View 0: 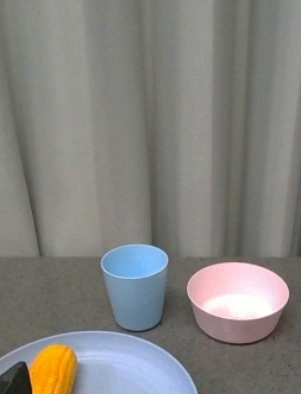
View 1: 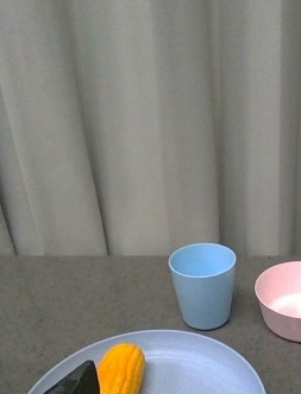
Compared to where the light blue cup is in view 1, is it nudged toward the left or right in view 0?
left
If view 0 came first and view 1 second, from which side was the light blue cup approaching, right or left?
left
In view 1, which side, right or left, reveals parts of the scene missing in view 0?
left
